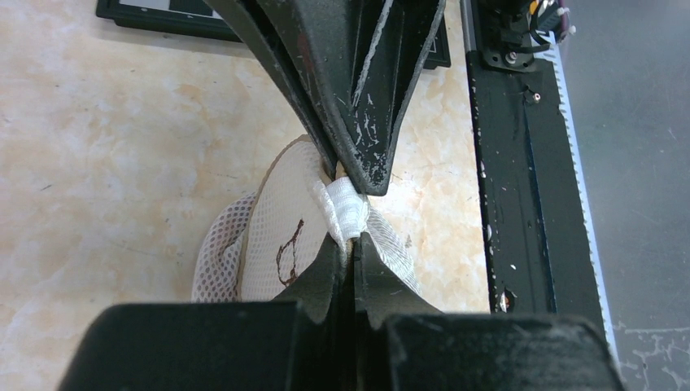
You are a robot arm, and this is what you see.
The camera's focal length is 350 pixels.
between the surface at 322,224 and the surface at 583,89 which is further from camera

surface at 583,89

Tell me the distance from the camera to the surface at 528,41. (in centimeters) Round it. Leave out the unit.

41

Which is further into the scene, the surface at 468,248 or the surface at 646,204?

surface at 646,204

Would the surface at 168,256 be farther from the viewpoint than the surface at 619,195?

no

For the log: distance between the surface at 528,41 and the surface at 646,204 in centimeters? Round it. Leave out the unit.

23

Distance of the surface at 322,224 relative to the surface at 619,195 in centimeters? Round it. Leave out the unit.

39

